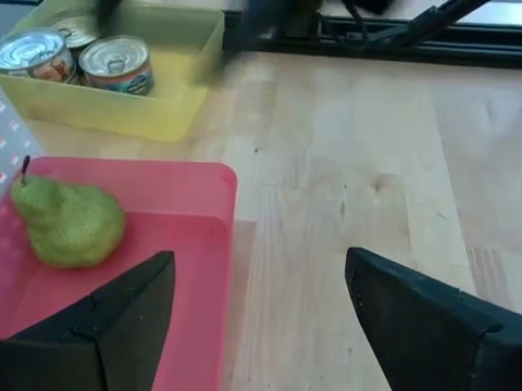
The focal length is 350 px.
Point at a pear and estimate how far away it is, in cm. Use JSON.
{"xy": [70, 222], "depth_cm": 26.8}
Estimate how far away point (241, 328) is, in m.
0.276
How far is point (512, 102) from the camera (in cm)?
41.4
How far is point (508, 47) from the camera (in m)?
0.454
